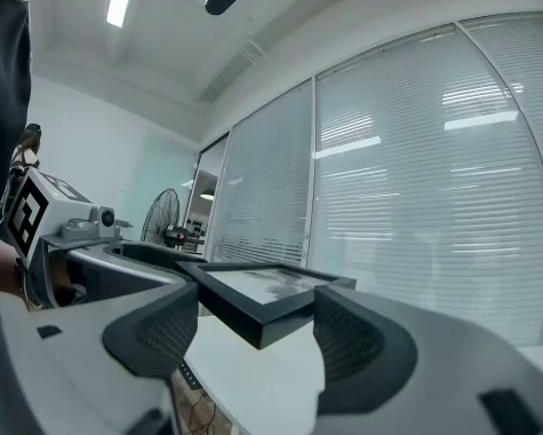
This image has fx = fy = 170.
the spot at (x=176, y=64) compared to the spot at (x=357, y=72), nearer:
The spot at (x=357, y=72).
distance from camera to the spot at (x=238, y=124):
1.59 m.
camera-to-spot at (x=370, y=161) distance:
0.70 m.
